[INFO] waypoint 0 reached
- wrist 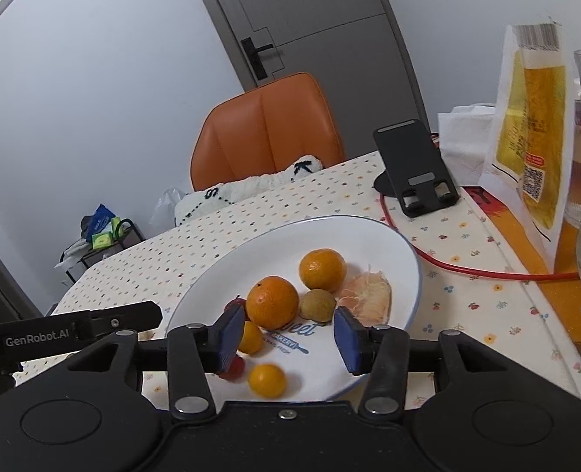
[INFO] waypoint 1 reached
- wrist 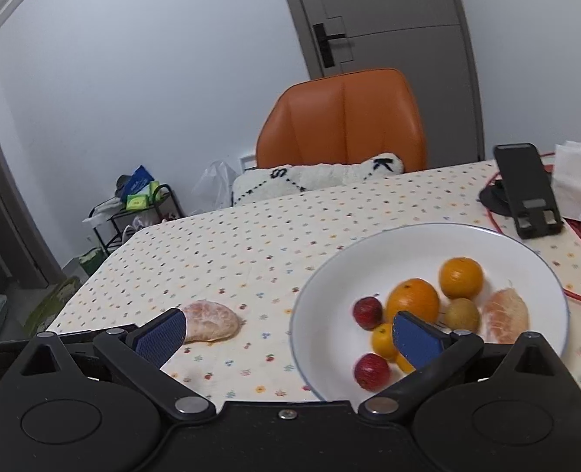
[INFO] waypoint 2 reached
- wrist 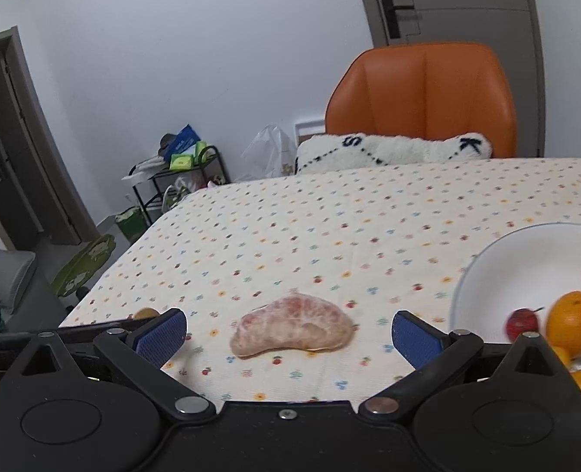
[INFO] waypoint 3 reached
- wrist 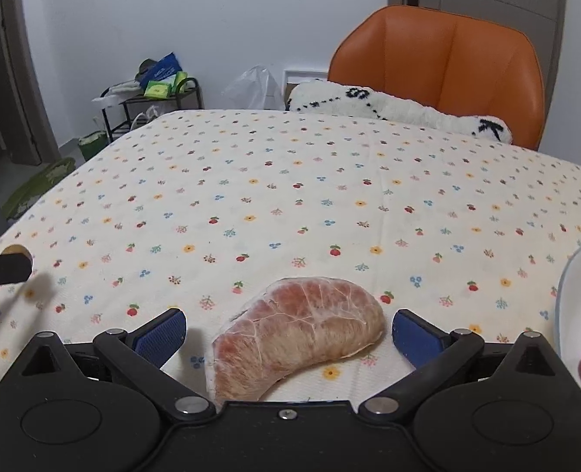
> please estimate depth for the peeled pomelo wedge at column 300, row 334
0.134 m
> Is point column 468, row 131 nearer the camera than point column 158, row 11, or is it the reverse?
point column 468, row 131
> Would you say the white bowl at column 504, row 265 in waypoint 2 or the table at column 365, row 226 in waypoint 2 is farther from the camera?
the table
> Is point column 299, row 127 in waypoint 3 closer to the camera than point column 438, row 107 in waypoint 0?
yes
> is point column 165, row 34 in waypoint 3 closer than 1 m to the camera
no
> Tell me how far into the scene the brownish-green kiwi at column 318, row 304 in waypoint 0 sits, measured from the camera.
0.234 m
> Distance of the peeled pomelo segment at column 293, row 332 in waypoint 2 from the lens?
0.223 m
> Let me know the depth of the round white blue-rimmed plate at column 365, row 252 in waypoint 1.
0.292 m
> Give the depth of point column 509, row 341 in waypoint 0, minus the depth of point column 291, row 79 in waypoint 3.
-1.323 m
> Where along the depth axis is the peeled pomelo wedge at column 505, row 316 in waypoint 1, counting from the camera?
0.188 m
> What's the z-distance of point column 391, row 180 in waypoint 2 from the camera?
0.414 m
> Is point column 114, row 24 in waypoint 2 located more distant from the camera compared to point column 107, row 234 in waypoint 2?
no
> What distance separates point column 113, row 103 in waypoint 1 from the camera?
1.711 m
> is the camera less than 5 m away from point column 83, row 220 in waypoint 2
yes
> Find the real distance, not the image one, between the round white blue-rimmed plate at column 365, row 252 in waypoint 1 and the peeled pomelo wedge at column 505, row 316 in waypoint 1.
0.140 m
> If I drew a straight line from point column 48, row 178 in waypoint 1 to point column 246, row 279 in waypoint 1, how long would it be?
2.609 m
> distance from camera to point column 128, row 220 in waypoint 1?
2.055 m
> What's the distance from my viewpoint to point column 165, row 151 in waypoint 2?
1.836 m
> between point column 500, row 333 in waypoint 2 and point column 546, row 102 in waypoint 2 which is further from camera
point column 546, row 102 in waypoint 2
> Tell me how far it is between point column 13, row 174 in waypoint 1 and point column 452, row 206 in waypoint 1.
2.937 m
